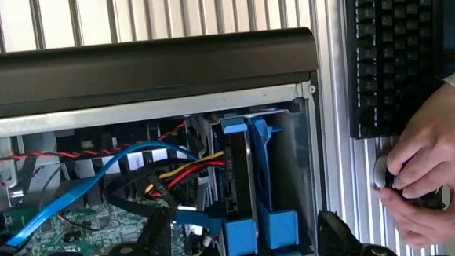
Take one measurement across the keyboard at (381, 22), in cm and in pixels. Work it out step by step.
True size: about 12.0 cm
Opposite edges: (347, 22), (442, 22)
Apparent size = 442 - 347 = 95 px
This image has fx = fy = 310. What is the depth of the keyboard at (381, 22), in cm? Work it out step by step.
Depth = focal length * true size / apparent size = 310 * 12.0 / 95 = 39.2 cm
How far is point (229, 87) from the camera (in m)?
0.199
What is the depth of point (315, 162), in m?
0.214
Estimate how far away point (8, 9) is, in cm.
32.5
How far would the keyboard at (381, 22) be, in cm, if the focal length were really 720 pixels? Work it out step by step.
Depth = focal length * true size / apparent size = 720 * 12.0 / 95 = 90.9 cm
